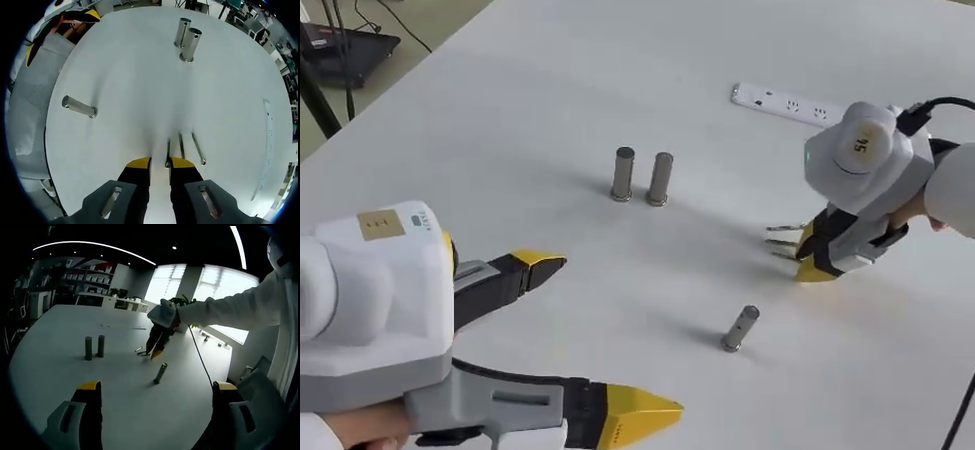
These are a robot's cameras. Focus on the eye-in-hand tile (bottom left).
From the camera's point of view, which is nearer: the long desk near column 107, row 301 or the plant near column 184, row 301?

the plant

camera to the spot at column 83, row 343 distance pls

28.3cm

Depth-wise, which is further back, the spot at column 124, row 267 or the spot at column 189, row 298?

the spot at column 124, row 267

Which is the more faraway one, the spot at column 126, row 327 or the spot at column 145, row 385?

the spot at column 126, row 327

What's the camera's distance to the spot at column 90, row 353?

22.8cm

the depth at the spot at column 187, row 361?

42.2cm

